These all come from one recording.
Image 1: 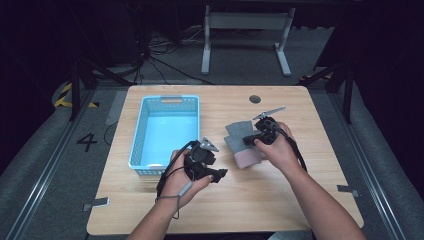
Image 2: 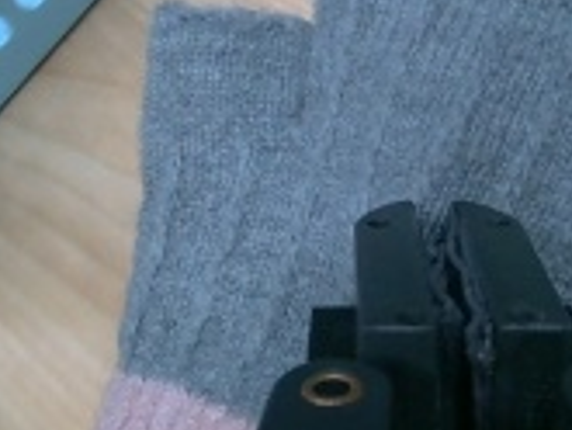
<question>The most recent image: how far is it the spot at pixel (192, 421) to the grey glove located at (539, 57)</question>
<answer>Approximately 0.112 m</answer>
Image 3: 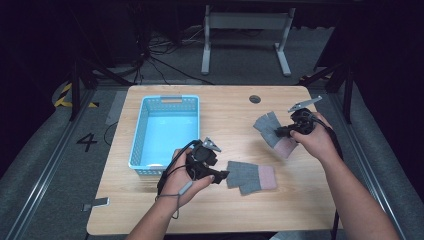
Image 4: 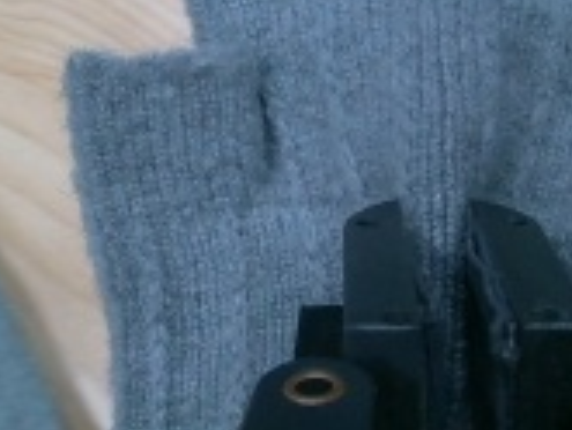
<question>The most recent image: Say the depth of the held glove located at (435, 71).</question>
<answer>Approximately 0.097 m</answer>
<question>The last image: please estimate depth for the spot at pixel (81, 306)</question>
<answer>Approximately 0.218 m</answer>
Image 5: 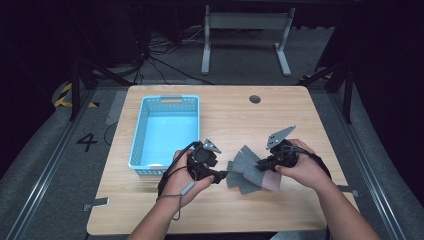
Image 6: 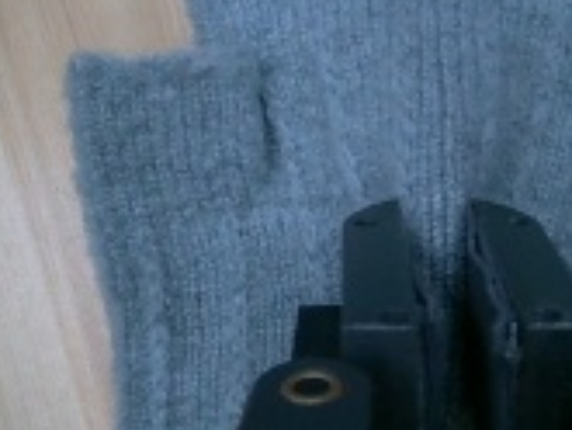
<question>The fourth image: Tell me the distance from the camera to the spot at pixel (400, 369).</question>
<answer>Approximately 0.073 m</answer>
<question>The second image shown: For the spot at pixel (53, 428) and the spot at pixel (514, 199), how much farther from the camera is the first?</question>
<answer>Approximately 0.054 m</answer>
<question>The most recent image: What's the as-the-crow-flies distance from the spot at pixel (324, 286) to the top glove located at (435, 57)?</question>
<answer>Approximately 0.035 m</answer>
